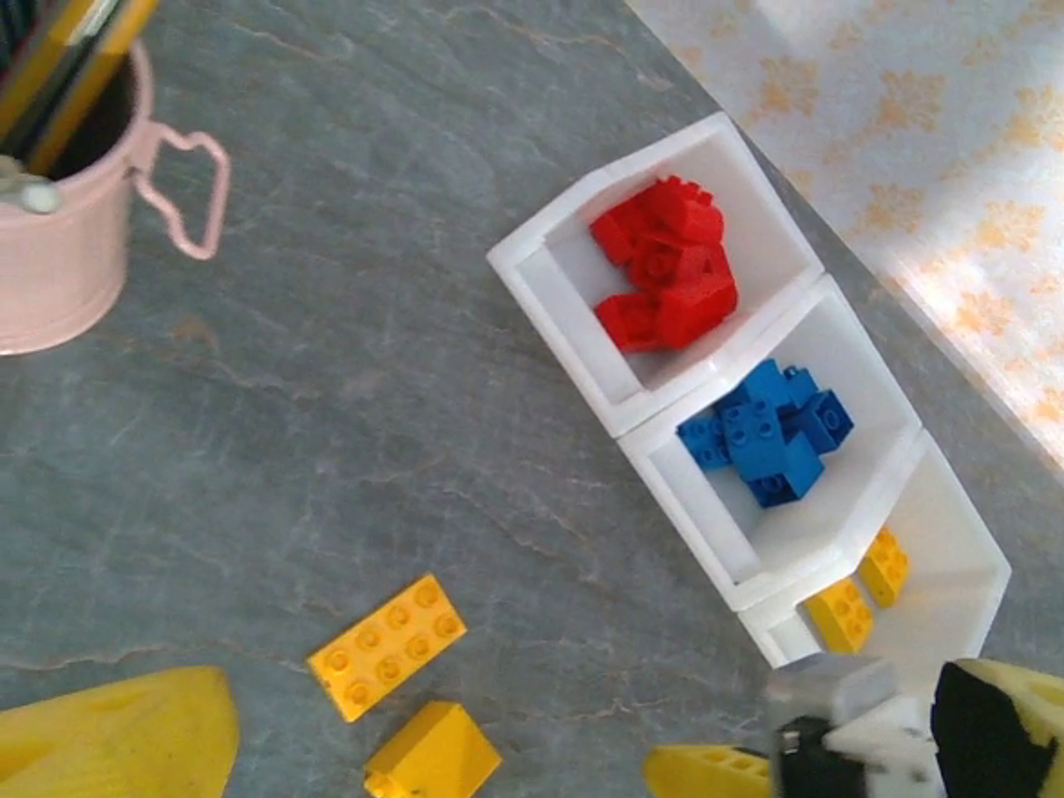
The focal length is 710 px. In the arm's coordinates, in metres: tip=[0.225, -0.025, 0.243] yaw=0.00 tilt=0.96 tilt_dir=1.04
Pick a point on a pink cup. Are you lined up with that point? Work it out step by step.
Pink cup: pixel (62, 257)
Spot straight below the gripper: (235, 687)
Offset right in the picture ≈ -0.082 m
Offset up in the picture ≈ 0.131 m
Picture right, in the arm's axes = (cos(yaw), sin(yaw)) = (cos(0.00), sin(0.00)) = (1.000, 0.000)
Picture up, in the arm's axes = (-sin(yaw), cos(yaw)) = (0.000, 1.000)
Move = offset right × picture right + offset up × picture up = -0.082 × (1.000, 0.000) + 0.131 × (0.000, 1.000) = (-0.082, 0.131) m
Goal = tip + move = (0.225, -0.025) + (-0.082, 0.131) = (0.143, 0.106) m
Length of the move = √((-0.082)² + 0.131²) = 0.155 m
Lined up (within 0.02 m)? 0.155 ≥ 0.02, so no
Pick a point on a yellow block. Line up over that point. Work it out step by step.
Yellow block: pixel (440, 759)
Spot straight below the gripper: (235, 687)
Offset right in the picture ≈ 0.074 m
Offset up in the picture ≈ -0.028 m
Picture right, in the arm's axes = (cos(yaw), sin(yaw)) = (cos(0.00), sin(0.00)) = (1.000, 0.000)
Picture up, in the arm's axes = (-sin(yaw), cos(yaw)) = (0.000, 1.000)
Move = offset right × picture right + offset up × picture up = 0.074 × (1.000, 0.000) + (-0.028) × (0.000, 1.000) = (0.074, -0.028) m
Goal = tip + move = (0.225, -0.025) + (0.074, -0.028) = (0.299, -0.053) m
Length of the move = √(0.074² + (-0.028)²) = 0.079 m
Lined up to begin with (within 0.02 m)? 0.079 ≥ 0.02, so no
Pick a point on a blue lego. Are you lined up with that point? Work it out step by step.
Blue lego: pixel (822, 420)
Spot straight below the gripper: (235, 687)
Offset right in the picture ≈ 0.329 m
Offset up in the picture ≈ 0.163 m
Picture right, in the arm's axes = (cos(yaw), sin(yaw)) = (cos(0.00), sin(0.00)) = (1.000, 0.000)
Picture up, in the arm's axes = (-sin(yaw), cos(yaw)) = (0.000, 1.000)
Move = offset right × picture right + offset up × picture up = 0.329 × (1.000, 0.000) + 0.163 × (0.000, 1.000) = (0.329, 0.163) m
Goal = tip + move = (0.225, -0.025) + (0.329, 0.163) = (0.554, 0.138) m
Length of the move = √(0.329² + 0.163²) = 0.367 m
Lined up (within 0.02 m)? 0.367 ≥ 0.02, so no
